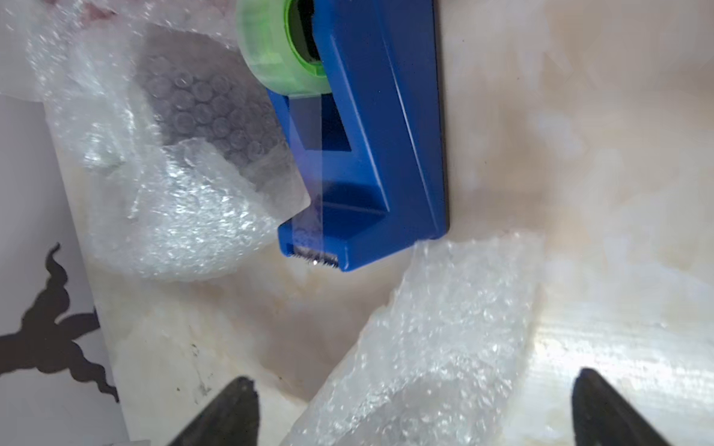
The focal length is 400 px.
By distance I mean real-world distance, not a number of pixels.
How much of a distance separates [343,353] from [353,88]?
19.3 cm

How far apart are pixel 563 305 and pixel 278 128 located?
0.557 feet

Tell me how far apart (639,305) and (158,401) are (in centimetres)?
57.6

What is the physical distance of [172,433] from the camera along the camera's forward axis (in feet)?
1.858

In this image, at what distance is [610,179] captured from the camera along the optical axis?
5.78 inches

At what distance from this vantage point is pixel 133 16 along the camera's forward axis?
0.636 ft

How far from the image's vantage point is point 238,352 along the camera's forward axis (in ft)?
1.310

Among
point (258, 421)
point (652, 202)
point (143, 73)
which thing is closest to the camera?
point (258, 421)

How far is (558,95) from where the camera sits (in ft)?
0.498

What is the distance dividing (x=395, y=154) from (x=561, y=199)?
74mm

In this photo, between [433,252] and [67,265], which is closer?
[433,252]

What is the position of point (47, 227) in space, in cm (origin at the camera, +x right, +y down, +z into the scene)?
(-45.5, 0.0, 68.8)

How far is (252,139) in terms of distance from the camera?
22.0 centimetres

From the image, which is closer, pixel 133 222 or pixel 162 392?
pixel 133 222

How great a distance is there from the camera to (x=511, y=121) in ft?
0.552

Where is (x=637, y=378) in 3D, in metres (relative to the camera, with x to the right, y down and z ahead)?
(0.118, 0.060, 0.161)

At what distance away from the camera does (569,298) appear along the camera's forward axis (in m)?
0.172

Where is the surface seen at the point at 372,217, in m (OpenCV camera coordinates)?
(0.008, -0.003, 0.173)

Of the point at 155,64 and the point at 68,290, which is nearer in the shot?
the point at 155,64

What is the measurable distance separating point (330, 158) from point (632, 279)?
133 millimetres

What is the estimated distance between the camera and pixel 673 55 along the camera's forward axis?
12.2 centimetres

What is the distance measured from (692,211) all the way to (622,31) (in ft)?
0.220

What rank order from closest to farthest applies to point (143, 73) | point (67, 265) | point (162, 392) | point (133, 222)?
point (143, 73)
point (133, 222)
point (162, 392)
point (67, 265)
